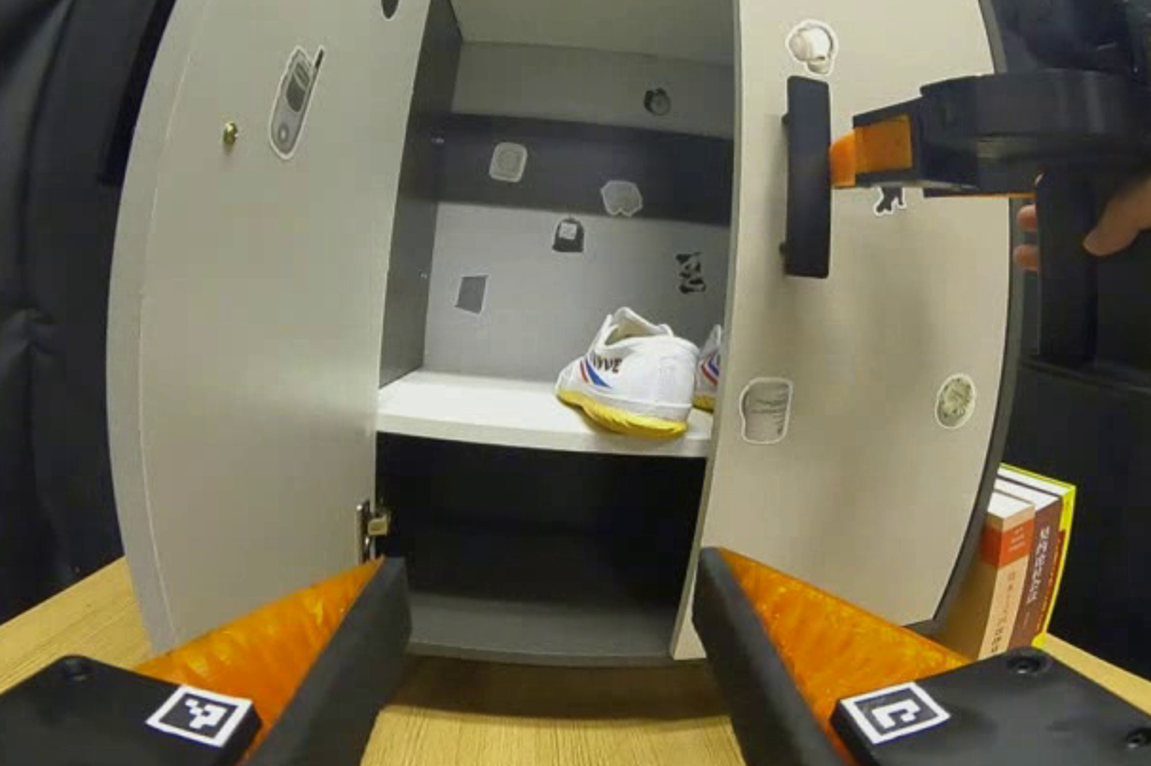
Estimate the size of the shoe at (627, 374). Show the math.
Physical size ~ 8.4 cm
Endpoints: (585, 354), (691, 405)
Size in pixels = sqrt((691 - 585)**2 + (405 - 354)**2) = 118 px
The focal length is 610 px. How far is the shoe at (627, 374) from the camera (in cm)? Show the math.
Depth = focal length * physical size / size in pixels = 610 * 8.4 / 118 = 43.4 cm
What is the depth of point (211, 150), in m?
0.190
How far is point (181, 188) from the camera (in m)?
0.176
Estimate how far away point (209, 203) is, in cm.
19.6
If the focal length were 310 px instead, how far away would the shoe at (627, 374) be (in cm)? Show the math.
Depth = focal length * physical size / size in pixels = 310 * 8.4 / 118 = 22.1 cm
